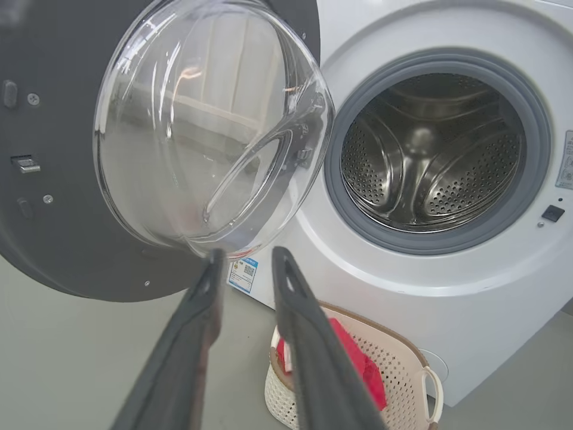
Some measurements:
1. Judging from the image, how far is pixel (44, 187) from pixel (518, 37), in millimeters? No need to be exact.
582
2. Judging from the image, how far is pixel (424, 130) from pixel (388, 245), in millimeters? No need to be exact.
355
3. Judging from the image, how far is pixel (14, 132) from pixel (459, 395), in millimeters? No need to be exact.
817
4. Which has more distance from the camera: pixel (424, 130) or pixel (44, 187)?
pixel (424, 130)
5. Depth reading at pixel (518, 37), in millimeters? No need to be exact.
409
6. Who is nearer to the camera, pixel (459, 395) or pixel (2, 175)?
pixel (2, 175)
